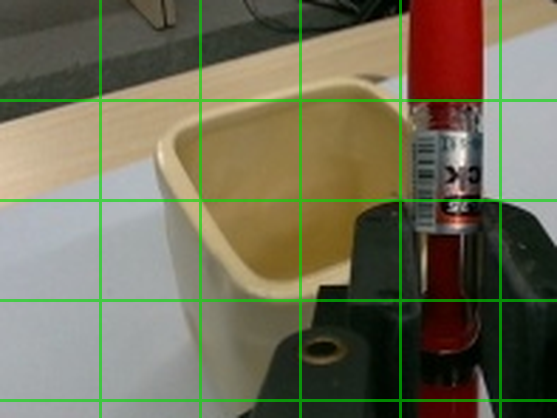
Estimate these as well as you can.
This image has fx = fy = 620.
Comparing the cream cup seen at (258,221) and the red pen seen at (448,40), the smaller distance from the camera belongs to the red pen.
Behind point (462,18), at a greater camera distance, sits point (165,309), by 20.8cm.
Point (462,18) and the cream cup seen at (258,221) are 16.7cm apart.
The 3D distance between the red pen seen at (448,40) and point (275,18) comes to 181.3cm.
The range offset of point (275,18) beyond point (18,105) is 28.6cm.
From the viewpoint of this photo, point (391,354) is 6.7cm away.
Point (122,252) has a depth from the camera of 31.3cm.
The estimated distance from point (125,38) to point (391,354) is 179.0cm.
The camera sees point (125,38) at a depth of 174.3cm.
